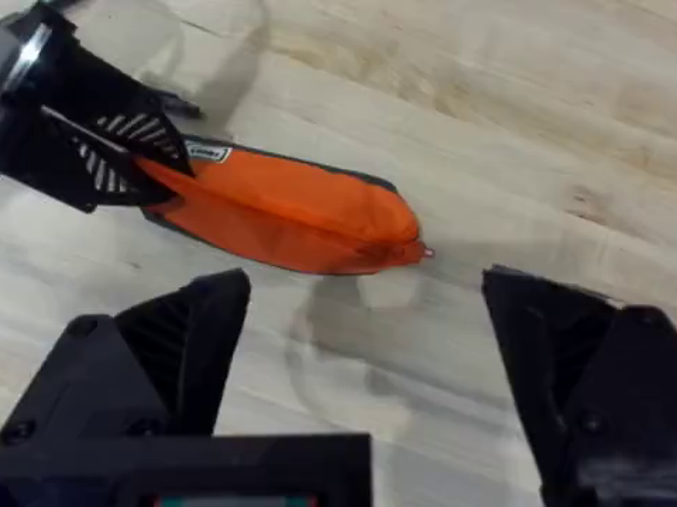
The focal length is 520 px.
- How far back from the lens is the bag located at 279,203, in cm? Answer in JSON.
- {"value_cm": 35.4}
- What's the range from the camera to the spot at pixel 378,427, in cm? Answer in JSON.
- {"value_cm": 44.2}
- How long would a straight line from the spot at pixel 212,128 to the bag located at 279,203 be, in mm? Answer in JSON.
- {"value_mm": 135}
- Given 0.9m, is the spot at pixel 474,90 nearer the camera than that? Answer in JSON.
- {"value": true}
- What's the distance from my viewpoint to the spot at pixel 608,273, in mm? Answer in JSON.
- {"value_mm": 435}
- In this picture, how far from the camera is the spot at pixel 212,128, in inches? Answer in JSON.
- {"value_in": 17.6}
